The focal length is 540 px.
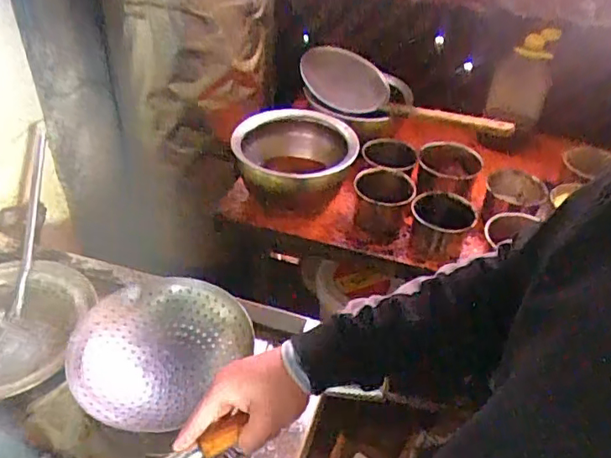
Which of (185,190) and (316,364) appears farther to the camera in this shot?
(185,190)

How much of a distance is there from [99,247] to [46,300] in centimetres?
66.0

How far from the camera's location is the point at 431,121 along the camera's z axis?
1.366 metres

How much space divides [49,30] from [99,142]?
1.057ft

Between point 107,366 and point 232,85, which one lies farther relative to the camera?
point 232,85

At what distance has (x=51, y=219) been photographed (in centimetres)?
140.3

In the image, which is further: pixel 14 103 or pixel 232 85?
pixel 232 85

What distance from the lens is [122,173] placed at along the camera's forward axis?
4.913 ft

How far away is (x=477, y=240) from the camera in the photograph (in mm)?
1227

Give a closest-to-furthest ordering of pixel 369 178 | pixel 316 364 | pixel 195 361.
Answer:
pixel 316 364 < pixel 195 361 < pixel 369 178

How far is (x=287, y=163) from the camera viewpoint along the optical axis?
4.607ft

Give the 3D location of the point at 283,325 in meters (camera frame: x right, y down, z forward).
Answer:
(-0.041, 0.180, 1.008)

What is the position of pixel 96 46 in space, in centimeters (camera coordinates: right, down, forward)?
(-46.4, -40.4, 120.4)

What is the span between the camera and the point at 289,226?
4.290 feet

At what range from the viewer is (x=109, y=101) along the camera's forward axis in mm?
1342

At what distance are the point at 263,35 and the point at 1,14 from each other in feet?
1.881

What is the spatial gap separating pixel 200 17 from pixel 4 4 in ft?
1.164

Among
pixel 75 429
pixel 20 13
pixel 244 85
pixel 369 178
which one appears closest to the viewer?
pixel 75 429

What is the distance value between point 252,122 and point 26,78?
19.24 inches

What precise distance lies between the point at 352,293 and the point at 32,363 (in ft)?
2.688

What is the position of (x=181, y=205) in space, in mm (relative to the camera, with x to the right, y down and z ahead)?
(-371, -72, 1629)

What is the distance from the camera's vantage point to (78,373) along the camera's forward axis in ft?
2.775

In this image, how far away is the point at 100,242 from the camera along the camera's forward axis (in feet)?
5.233
